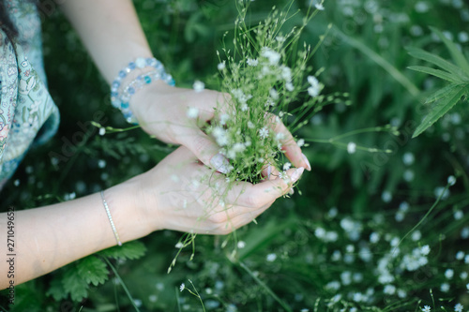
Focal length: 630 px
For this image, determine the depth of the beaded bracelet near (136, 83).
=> That's 0.585 meters.
